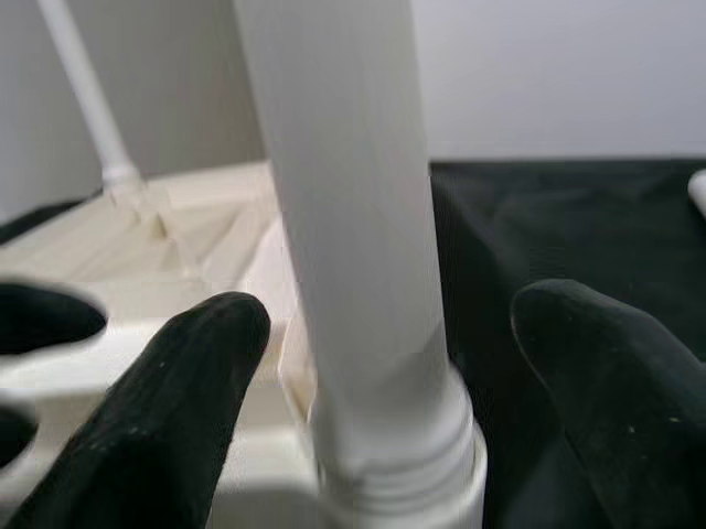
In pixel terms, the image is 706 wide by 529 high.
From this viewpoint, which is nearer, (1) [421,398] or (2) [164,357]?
(2) [164,357]

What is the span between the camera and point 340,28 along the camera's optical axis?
6.5 centimetres

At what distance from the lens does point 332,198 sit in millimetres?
80

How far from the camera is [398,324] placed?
0.289 feet

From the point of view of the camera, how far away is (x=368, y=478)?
0.316ft

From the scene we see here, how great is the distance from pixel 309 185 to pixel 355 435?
0.179 ft

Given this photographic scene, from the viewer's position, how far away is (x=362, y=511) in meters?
0.097

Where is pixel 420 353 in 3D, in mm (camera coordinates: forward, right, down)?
(92, 14, 19)

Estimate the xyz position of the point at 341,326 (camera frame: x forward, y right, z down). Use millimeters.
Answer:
(89, -3, 14)

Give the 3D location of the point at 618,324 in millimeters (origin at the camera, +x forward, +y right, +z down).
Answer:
(68, 40, 10)

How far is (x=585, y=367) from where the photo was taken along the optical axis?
0.076 metres

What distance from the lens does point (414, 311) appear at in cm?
8.9

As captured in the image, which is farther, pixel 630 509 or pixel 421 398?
pixel 421 398

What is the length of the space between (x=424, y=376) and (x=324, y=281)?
1.15 inches

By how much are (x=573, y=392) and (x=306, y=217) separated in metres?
0.058

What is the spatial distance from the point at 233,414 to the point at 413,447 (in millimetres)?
42

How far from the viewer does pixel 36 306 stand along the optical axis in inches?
5.21

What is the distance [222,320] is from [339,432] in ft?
0.128

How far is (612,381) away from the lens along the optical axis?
69mm

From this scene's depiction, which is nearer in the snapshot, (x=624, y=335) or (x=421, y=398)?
(x=624, y=335)
